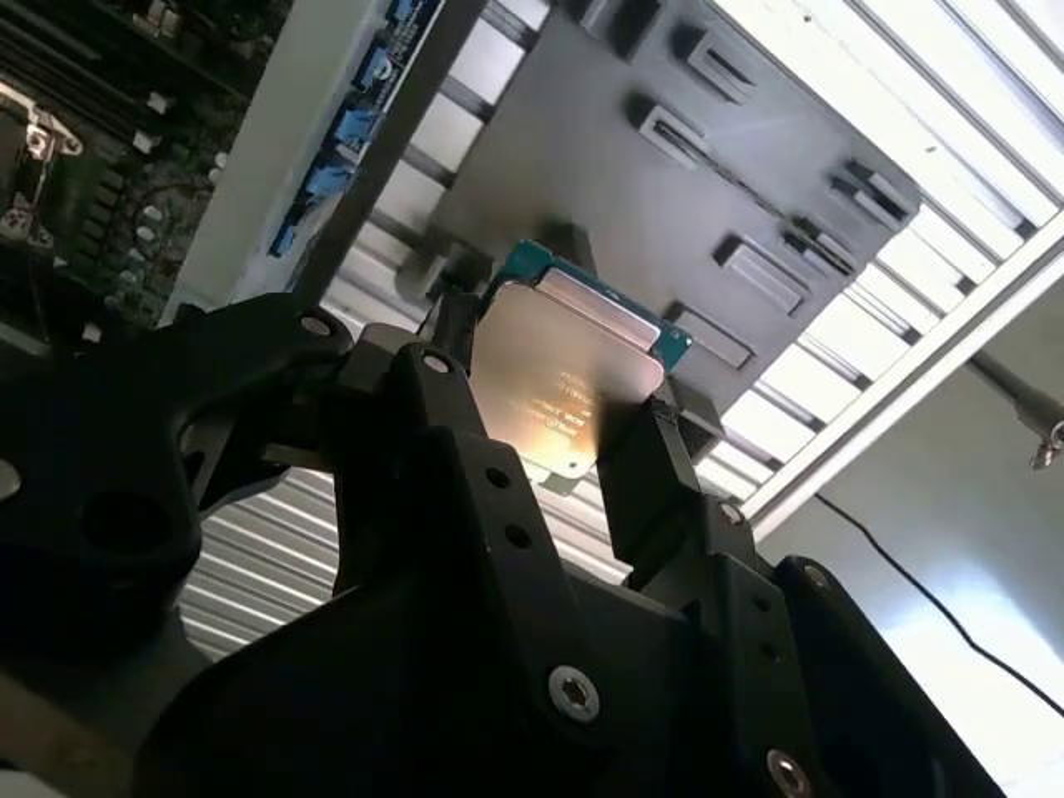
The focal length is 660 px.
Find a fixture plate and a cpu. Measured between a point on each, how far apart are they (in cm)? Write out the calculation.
Fixture plate: pixel (581, 133), depth ≈ 33.5 cm
Cpu: pixel (564, 376), depth ≈ 13.8 cm
Gap across the image ≈ 13.2 cm
Depth gap = 33.5 − 13.8 = 19.7 cm
Straight-line distance = √(gap across the image² + depth gap²) = √(13.2² + 19.7²) = 23.7 cm
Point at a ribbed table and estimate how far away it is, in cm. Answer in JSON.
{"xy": [933, 250], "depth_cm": 37.6}
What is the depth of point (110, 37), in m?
0.29
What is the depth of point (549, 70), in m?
0.32
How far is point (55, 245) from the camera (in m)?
0.34
